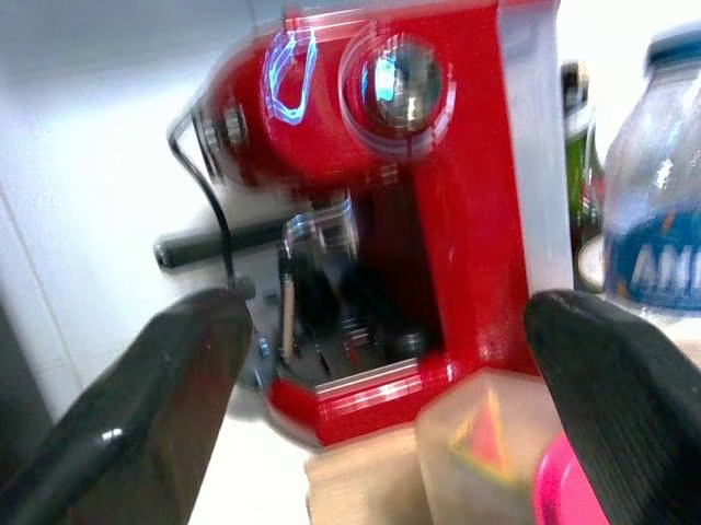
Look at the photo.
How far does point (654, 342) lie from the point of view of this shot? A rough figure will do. Close to 0.07 m.
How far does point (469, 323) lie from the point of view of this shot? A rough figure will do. Close to 0.29 m.
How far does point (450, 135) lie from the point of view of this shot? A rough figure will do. Close to 0.25 m.
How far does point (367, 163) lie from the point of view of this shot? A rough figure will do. Close to 0.24 m.
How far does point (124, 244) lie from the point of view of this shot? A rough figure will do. Close to 0.40 m.
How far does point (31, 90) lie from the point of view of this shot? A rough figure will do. Close to 0.37 m.
